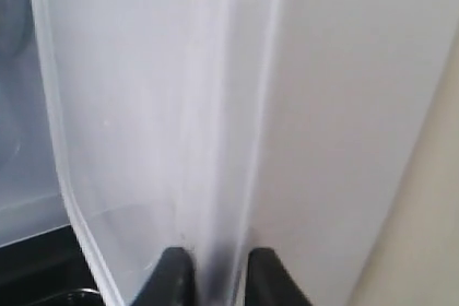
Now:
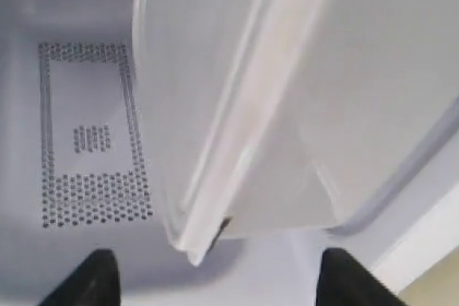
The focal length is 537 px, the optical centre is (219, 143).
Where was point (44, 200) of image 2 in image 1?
out of view
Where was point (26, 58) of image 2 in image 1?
out of view
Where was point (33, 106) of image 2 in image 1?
out of view
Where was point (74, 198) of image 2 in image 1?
out of view
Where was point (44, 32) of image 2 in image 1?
out of view
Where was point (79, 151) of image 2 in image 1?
out of view
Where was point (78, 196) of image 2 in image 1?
out of view
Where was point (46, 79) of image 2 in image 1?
out of view
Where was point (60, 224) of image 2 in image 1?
out of view
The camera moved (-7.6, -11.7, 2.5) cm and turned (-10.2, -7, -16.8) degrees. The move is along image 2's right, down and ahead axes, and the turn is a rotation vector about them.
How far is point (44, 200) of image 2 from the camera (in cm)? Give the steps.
Same point in image 1: out of view, so can't triangulate
Depth ≈ 28.4 cm
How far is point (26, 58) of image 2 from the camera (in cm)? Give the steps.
Same point in image 1: out of view, so can't triangulate
Depth ≈ 33.8 cm
